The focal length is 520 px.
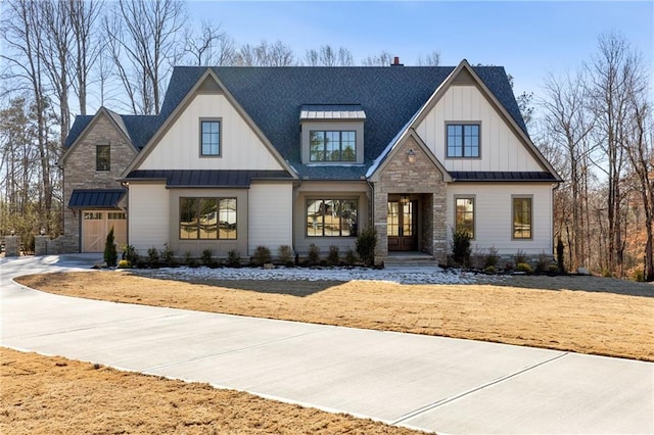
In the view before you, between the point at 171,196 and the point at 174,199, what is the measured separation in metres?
0.16

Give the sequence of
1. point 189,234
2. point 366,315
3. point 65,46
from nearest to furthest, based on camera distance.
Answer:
1. point 366,315
2. point 189,234
3. point 65,46

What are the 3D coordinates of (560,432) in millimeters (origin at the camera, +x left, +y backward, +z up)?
(-1890, -4199, -1741)

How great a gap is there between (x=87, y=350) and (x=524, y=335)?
6.16 m

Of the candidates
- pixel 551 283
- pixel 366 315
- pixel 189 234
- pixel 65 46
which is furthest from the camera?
pixel 65 46

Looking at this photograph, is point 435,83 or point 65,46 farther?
point 65,46

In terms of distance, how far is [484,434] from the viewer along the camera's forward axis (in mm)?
4152

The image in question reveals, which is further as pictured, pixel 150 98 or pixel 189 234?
pixel 150 98

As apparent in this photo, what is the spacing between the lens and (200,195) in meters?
19.5

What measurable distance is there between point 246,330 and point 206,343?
1.02 metres

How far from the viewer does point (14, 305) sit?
1076cm

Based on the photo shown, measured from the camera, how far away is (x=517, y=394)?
509cm

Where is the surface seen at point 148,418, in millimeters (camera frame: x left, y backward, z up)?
(1500, -4363, -1689)

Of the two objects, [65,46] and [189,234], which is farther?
[65,46]

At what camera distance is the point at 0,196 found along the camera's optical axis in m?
36.9

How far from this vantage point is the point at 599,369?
19.6 ft

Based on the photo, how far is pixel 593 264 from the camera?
109ft

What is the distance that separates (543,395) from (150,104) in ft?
128

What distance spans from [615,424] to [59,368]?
5673 millimetres

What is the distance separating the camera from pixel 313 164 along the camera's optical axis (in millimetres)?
21734

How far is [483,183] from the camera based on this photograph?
20.3 metres

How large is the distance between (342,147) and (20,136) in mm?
25360

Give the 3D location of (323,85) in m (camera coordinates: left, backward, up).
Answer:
(0.17, -24.67, 6.29)
